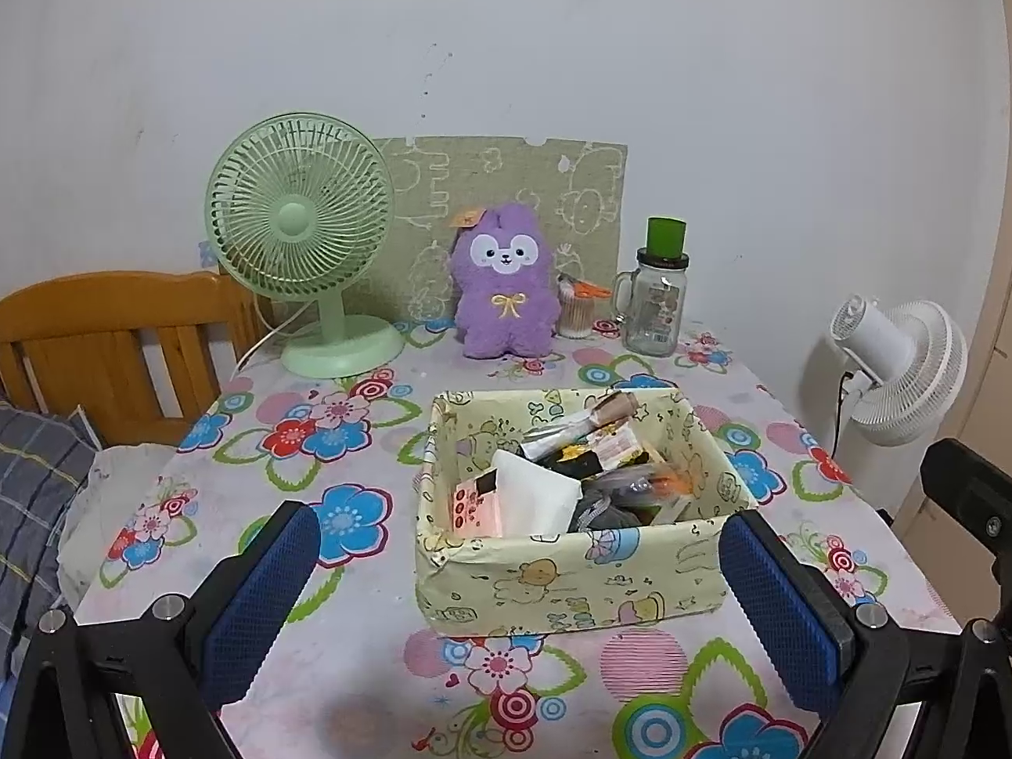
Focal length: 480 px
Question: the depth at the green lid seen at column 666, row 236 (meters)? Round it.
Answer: roughly 0.59 meters

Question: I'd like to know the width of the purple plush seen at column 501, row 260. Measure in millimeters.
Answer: roughly 127 millimeters

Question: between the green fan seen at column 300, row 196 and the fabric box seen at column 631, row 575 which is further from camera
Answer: the green fan

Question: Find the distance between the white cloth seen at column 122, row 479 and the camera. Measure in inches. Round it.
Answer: roughly 19 inches

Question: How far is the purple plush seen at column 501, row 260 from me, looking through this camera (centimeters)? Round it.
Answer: roughly 62 centimeters

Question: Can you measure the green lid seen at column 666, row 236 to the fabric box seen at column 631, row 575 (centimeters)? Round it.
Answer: roughly 46 centimeters

